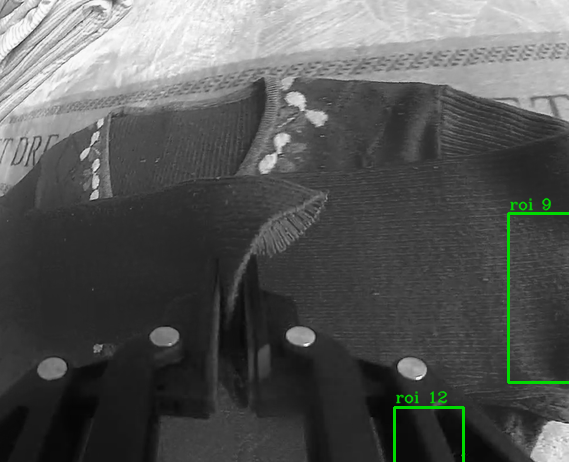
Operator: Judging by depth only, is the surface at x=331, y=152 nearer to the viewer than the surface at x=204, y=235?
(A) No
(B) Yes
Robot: (A)
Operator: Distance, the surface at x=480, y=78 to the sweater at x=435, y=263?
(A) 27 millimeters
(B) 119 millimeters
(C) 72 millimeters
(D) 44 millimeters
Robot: (B)
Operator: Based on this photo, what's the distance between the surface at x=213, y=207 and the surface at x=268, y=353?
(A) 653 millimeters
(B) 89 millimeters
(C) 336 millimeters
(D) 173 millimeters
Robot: (B)
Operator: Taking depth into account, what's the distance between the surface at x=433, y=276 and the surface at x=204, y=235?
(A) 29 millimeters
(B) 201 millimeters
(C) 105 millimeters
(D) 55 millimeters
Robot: (C)
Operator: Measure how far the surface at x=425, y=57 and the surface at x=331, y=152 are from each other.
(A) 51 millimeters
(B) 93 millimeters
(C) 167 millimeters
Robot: (B)
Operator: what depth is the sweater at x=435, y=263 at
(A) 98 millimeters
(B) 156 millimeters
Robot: (B)
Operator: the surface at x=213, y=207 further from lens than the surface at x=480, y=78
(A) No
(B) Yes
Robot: (A)
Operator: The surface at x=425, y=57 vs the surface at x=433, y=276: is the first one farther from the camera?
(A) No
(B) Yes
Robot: (B)
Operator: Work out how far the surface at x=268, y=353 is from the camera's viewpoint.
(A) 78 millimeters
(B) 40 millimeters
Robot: (A)
